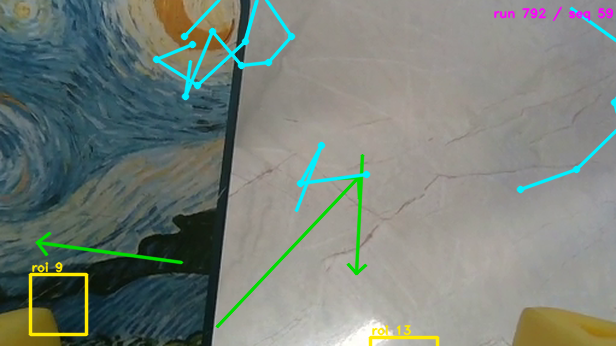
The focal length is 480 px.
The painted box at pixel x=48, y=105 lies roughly 6.9 cm from the fingertips.
